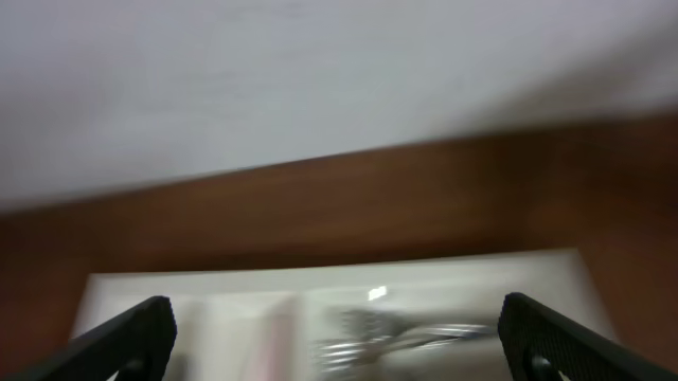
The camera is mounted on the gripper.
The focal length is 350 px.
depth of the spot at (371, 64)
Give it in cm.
34.5 cm, roughly.
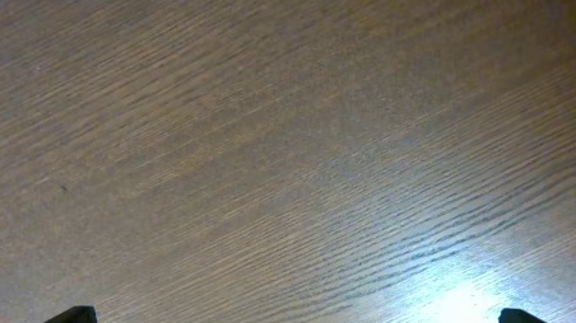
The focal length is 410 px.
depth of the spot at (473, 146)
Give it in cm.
27.2 cm, roughly.
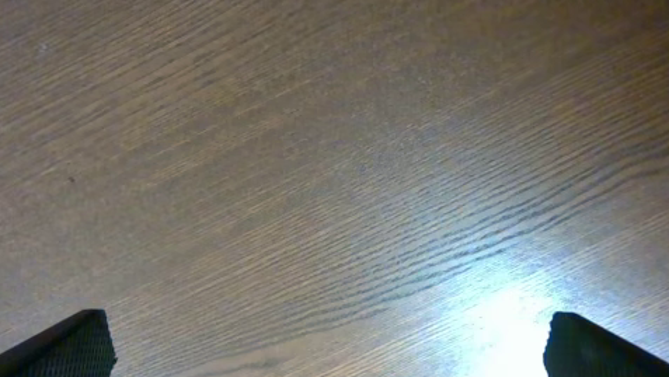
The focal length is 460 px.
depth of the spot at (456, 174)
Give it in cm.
27.7 cm, roughly.
